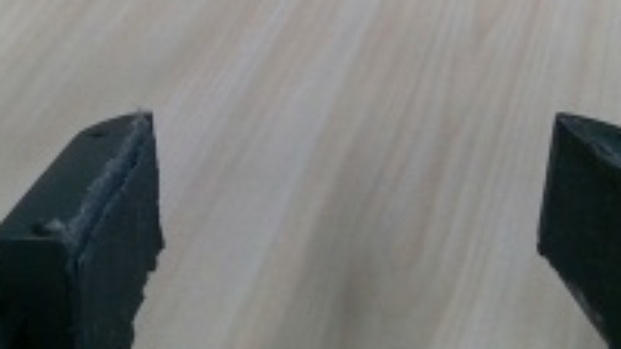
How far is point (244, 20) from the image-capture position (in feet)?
0.780

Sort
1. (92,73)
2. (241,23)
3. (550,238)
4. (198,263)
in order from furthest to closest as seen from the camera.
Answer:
(241,23)
(92,73)
(198,263)
(550,238)

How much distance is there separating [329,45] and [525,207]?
0.085 m

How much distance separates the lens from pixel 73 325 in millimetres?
72

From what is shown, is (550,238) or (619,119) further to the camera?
(619,119)

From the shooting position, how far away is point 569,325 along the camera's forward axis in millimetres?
188

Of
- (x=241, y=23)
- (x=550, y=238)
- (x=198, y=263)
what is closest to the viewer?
(x=550, y=238)

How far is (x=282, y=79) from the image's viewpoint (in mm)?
224

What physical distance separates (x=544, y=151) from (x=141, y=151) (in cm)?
16.2

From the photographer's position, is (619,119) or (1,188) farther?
(619,119)

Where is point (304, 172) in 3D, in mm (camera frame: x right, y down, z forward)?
(-2, -1, 204)

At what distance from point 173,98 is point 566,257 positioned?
0.475 ft

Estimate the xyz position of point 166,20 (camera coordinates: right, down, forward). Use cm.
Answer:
(-5.0, -5.4, 23.3)

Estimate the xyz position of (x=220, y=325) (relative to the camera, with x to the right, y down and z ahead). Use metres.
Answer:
(-0.023, 0.038, 0.174)

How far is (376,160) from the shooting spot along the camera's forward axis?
8.28 inches

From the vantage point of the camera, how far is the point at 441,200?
8.07 inches

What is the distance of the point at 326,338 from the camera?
177mm

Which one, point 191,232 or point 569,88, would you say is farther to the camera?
point 569,88

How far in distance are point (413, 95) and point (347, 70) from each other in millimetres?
24

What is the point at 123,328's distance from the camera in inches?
3.40

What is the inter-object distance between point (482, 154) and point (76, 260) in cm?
16.7

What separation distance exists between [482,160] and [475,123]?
0.60 inches

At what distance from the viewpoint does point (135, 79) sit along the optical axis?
21.6 centimetres
